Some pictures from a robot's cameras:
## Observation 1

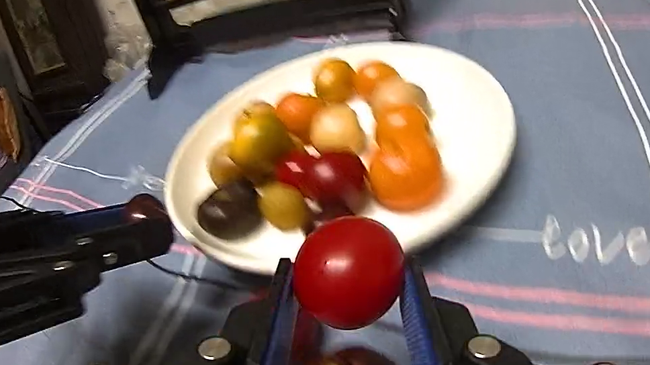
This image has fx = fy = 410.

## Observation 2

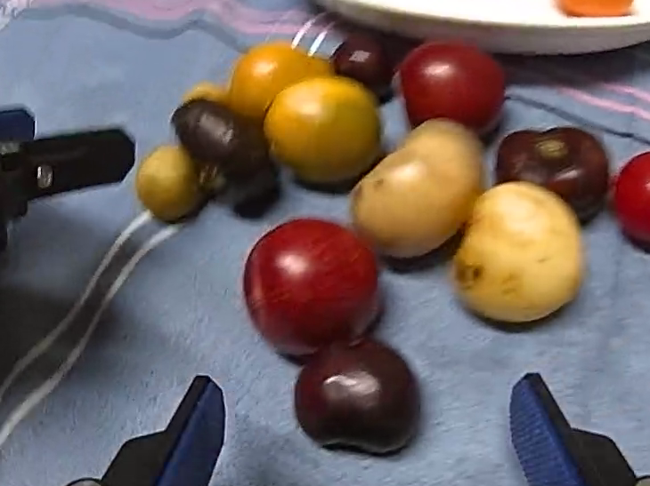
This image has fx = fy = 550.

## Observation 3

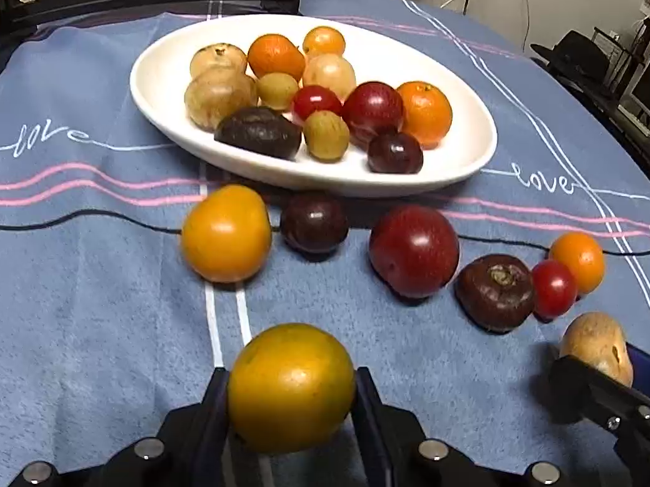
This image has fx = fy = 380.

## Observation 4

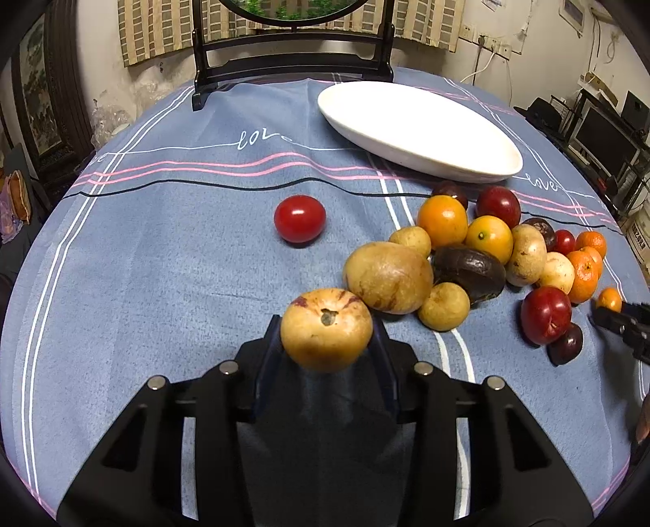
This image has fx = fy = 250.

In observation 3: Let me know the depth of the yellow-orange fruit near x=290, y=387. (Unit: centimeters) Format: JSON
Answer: {"value_cm": 9.8}
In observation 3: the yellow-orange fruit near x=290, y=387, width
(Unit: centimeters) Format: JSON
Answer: {"value_cm": 3.6}
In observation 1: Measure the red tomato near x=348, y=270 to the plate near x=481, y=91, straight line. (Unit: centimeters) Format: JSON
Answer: {"value_cm": 23.1}
